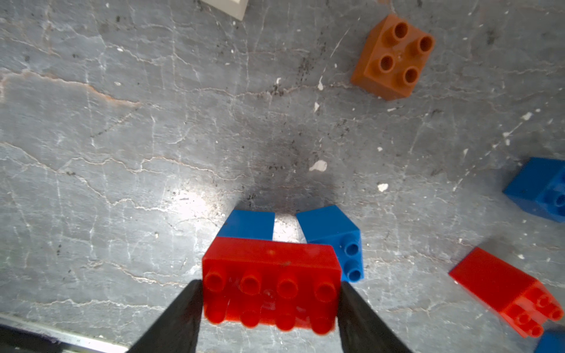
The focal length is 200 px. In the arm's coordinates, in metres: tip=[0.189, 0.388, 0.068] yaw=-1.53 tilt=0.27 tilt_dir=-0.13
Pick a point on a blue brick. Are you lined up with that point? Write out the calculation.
Blue brick: pixel (249, 224)
Going straight down, the gripper lands at: (273, 289)
Error right in the picture ≈ -0.013 m
Error up in the picture ≈ 0.015 m
Picture right, in the arm's axes = (cos(yaw), sin(yaw)) = (cos(-1.53), sin(-1.53)) = (0.041, -0.999)
Picture up, in the arm's axes = (-sin(yaw), cos(yaw)) = (0.999, 0.041)
Move = error right × picture right + error up × picture up = -0.013 × (0.041, -0.999) + 0.015 × (0.999, 0.041) = (0.014, 0.014) m
Goal = tip + move = (0.189, 0.388) + (0.014, 0.014) = (0.203, 0.402) m
Distance to move = √(0.014² + 0.014²) = 0.01980 m
Lined up (within 0.02 m)? 0.01980 < 0.02, so yes
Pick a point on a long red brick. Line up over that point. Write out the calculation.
Long red brick: pixel (270, 264)
Going straight down, the gripper lands at: (273, 289)
Error right in the picture ≈ -0.001 m
Error up in the picture ≈ 0.018 m
Picture right, in the arm's axes = (cos(yaw), sin(yaw)) = (cos(-1.53), sin(-1.53)) = (0.041, -0.999)
Picture up, in the arm's axes = (-sin(yaw), cos(yaw)) = (0.999, 0.041)
Move = error right × picture right + error up × picture up = -0.001 × (0.041, -0.999) + 0.018 × (0.999, 0.041) = (0.018, 0.002) m
Goal = tip + move = (0.189, 0.388) + (0.018, 0.002) = (0.207, 0.390) m
Distance to move = √(0.018² + 0.002²) = 0.018 m
Lined up to begin with (within 0.02 m)? 0.018 < 0.02, so yes
